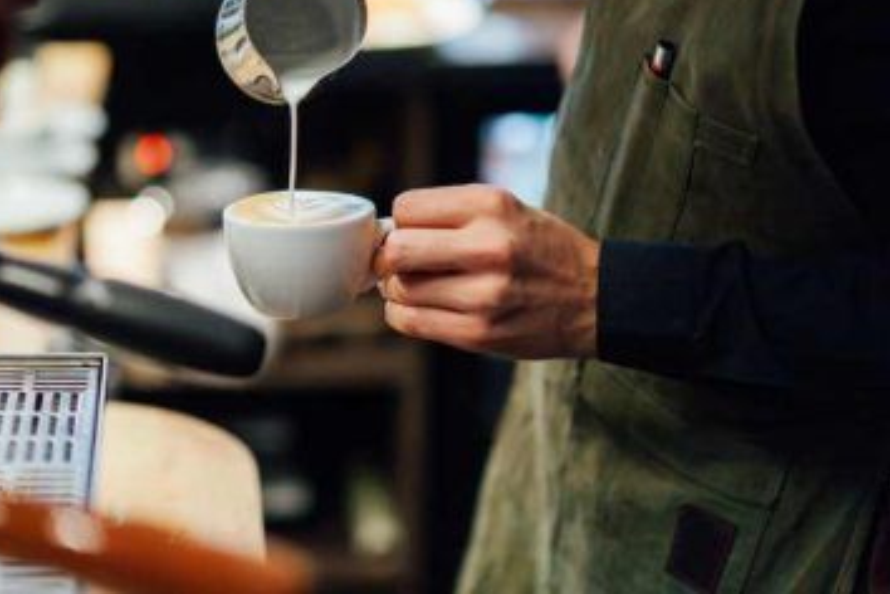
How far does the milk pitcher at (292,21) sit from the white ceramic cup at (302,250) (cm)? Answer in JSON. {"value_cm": 18}
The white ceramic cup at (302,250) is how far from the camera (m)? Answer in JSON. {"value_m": 1.27}
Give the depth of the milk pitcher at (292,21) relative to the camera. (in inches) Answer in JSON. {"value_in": 55}
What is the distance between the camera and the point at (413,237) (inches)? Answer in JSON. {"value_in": 51}
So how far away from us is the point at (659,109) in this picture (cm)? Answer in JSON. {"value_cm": 142}
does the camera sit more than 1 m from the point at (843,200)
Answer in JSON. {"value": true}
